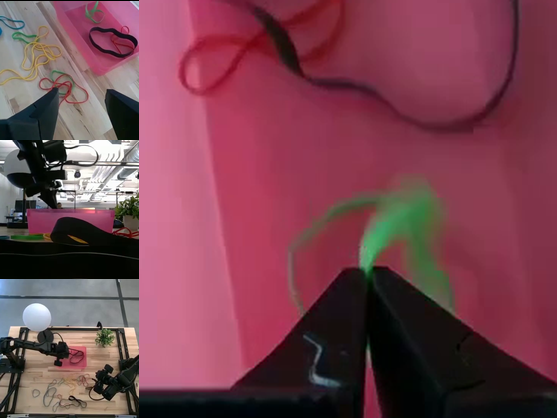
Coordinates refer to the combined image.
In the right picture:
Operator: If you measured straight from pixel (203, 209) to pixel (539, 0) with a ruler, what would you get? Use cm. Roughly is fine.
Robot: around 15 cm
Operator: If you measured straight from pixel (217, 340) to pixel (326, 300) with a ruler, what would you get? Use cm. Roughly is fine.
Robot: around 13 cm
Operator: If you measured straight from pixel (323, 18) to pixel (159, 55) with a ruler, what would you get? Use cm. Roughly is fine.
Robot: around 8 cm
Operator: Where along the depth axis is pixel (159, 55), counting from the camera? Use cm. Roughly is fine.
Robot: around 21 cm
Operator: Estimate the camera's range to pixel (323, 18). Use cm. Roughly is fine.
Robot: around 19 cm
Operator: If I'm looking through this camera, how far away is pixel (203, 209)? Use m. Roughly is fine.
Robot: around 0.21 m
